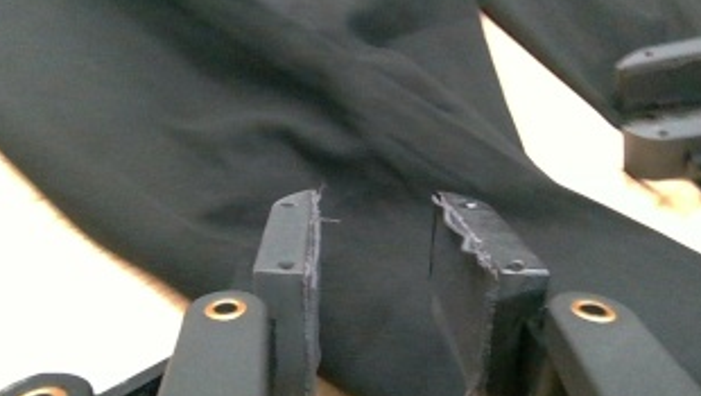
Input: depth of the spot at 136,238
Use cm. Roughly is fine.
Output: Around 12 cm.
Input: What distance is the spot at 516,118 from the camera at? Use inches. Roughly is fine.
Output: Close to 8 in.
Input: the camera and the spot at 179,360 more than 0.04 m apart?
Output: yep
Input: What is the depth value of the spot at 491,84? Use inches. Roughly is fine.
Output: Depth: 8 in.
